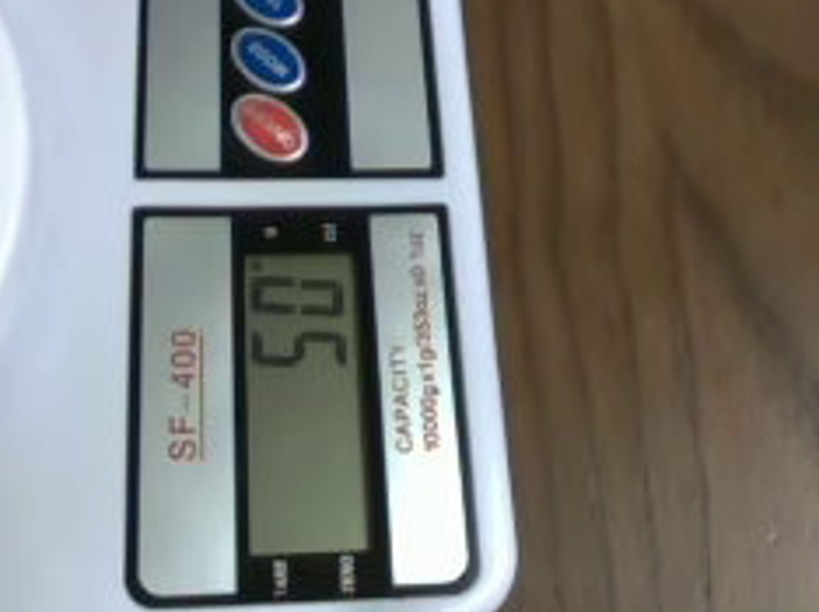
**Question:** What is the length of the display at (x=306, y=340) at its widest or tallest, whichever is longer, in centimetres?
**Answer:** 5.0 cm, roughly.

